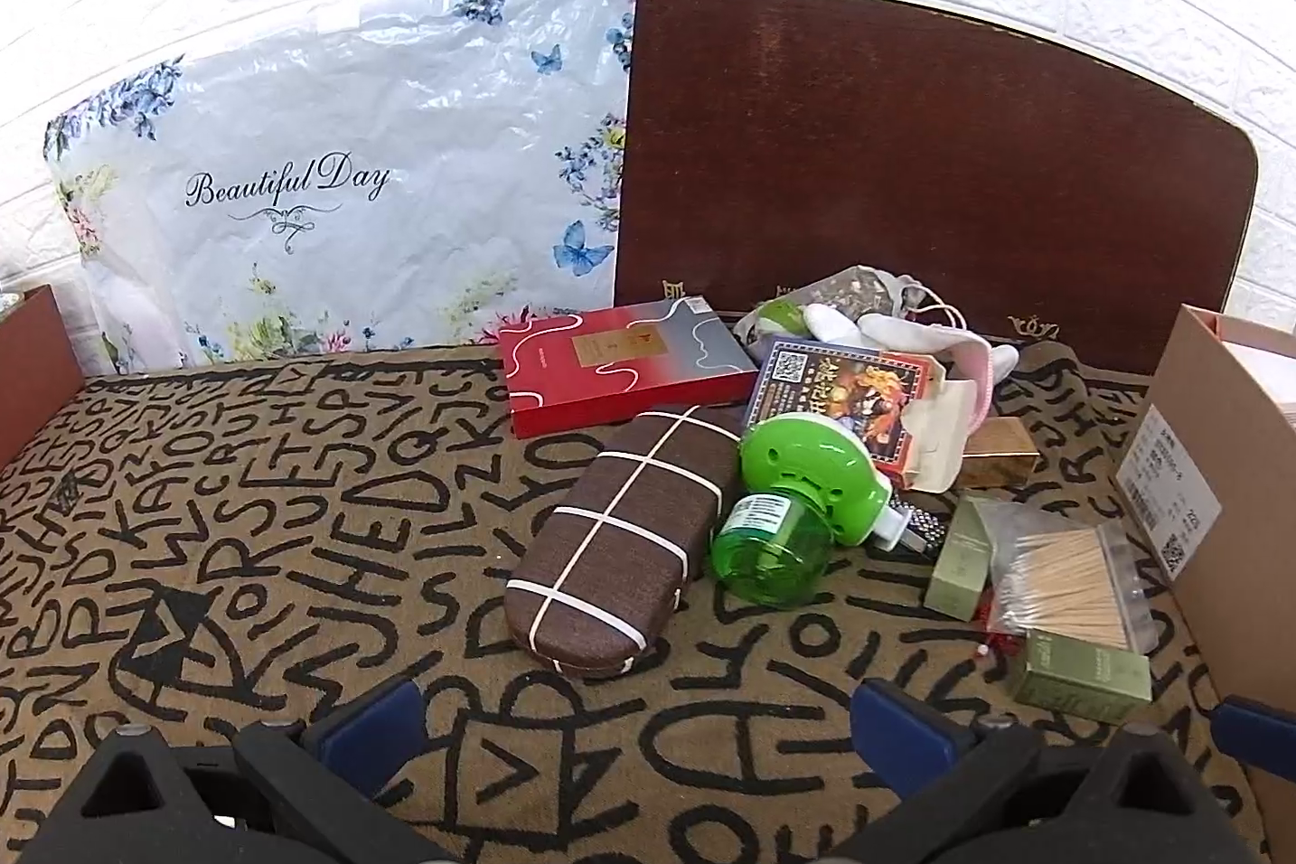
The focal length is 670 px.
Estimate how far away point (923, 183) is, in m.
0.368
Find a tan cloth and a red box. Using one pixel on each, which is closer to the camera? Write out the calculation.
Tan cloth: at (216, 549), depth ≈ 30.2 cm
Red box: at (577, 370), depth ≈ 37.0 cm
Depths: 30.2 < 37.0
Closer: tan cloth
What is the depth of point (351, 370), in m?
0.427
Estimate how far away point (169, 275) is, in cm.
42.3
